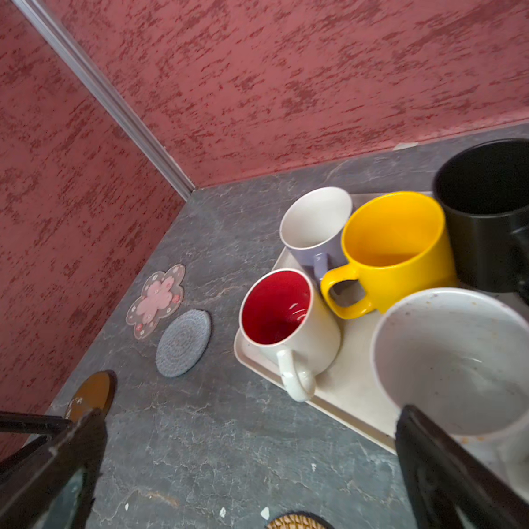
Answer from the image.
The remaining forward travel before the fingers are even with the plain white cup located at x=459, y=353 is 12 centimeters.
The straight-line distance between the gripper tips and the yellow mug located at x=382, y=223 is 25 centimeters.
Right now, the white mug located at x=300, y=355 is 20 centimeters from the gripper tips.
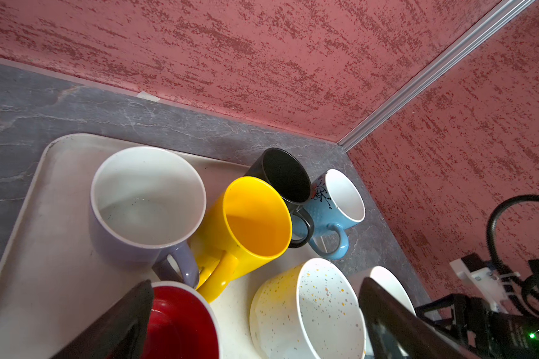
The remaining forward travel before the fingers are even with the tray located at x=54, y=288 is 5 centimeters.
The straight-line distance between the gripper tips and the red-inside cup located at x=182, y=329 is 14 centimeters.
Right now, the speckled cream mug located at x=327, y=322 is 20 centimeters from the gripper tips.
